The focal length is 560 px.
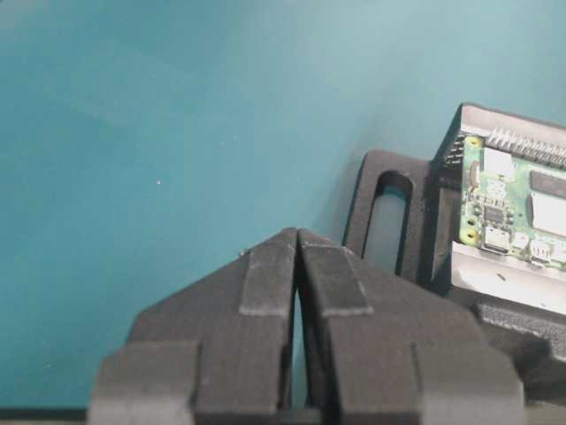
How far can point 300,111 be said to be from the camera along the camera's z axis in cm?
30.6

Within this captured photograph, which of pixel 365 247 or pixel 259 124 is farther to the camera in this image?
pixel 259 124

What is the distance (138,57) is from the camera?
0.316m

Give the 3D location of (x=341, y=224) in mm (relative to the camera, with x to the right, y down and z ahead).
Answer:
(32, 7, 265)

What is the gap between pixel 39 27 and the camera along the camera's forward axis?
32.3 cm

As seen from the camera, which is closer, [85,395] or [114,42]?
[85,395]

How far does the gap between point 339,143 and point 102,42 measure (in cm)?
14.8

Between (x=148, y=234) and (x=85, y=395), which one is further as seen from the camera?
(x=148, y=234)

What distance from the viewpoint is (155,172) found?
0.889ft

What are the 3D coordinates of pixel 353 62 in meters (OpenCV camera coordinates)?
(0.048, -0.087, 0.334)

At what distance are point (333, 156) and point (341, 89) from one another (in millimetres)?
51

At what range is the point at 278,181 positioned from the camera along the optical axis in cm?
27.6

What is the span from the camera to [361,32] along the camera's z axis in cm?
35.1

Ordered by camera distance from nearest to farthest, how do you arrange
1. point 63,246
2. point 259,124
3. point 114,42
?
1. point 63,246
2. point 259,124
3. point 114,42

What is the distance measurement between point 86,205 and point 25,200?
0.027 meters

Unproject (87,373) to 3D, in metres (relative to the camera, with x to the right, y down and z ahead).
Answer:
(-0.042, 0.037, 0.126)

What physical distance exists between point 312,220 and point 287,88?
89 millimetres

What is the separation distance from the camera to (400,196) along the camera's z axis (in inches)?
11.18

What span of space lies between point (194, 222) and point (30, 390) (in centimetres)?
17.1

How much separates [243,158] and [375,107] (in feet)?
0.277

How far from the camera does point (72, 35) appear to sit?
32.1 centimetres

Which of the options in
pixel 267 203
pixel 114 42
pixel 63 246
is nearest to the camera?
pixel 63 246

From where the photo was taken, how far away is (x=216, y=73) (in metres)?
0.316
